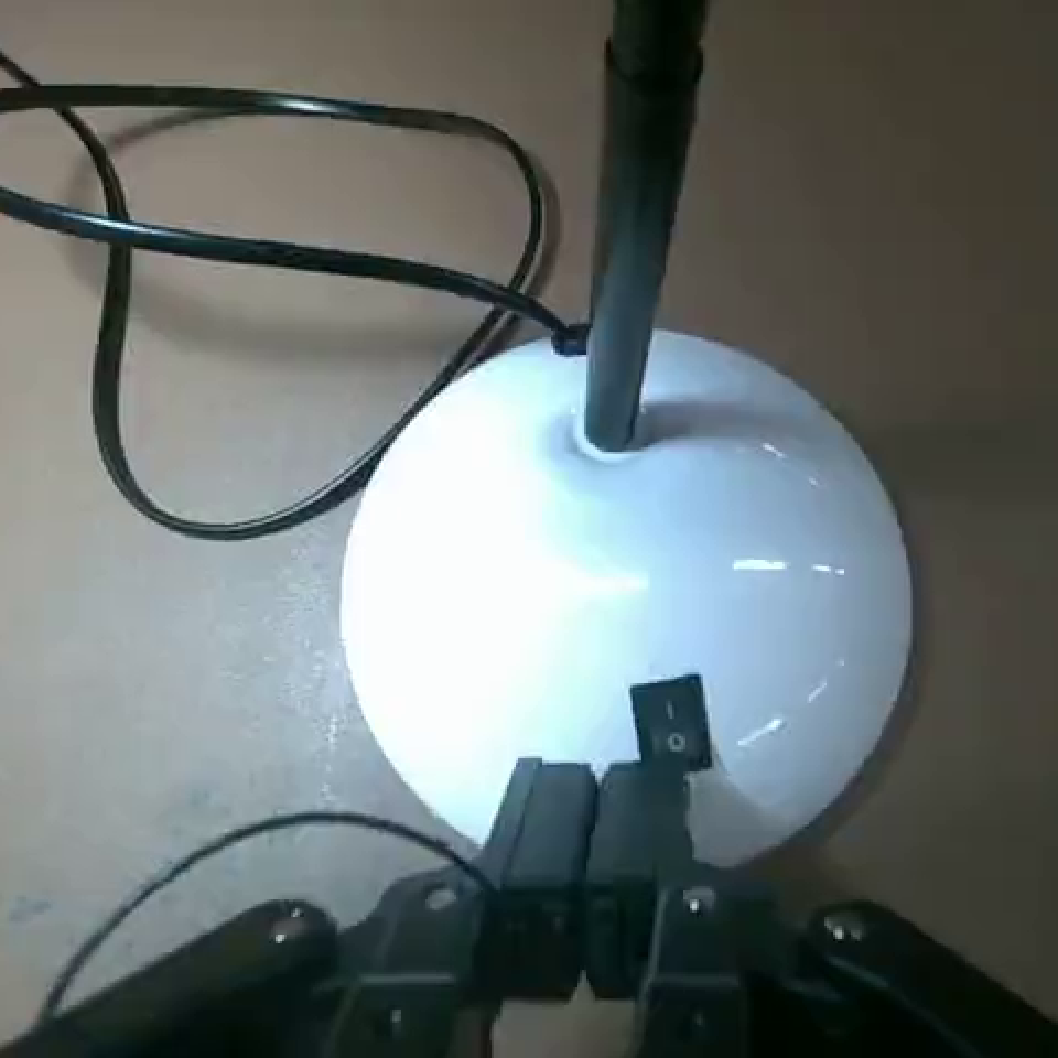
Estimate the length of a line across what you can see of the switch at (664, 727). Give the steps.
True size ≈ 1.5 cm
Opposite edges: (637, 731), (707, 721)
Apparent size = √((707 - 637)² + (731 - 721)²) = 71 px
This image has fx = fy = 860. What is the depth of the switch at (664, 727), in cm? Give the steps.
Depth = focal length · true size / apparent size = 860 · 1.5 / 71 = 18.2 cm
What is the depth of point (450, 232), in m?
0.24
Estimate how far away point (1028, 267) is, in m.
0.26
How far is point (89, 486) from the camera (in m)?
0.21
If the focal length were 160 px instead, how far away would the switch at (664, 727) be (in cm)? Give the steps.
Depth = focal length · true size / apparent size = 160 · 1.5 / 71 = 3.4 cm
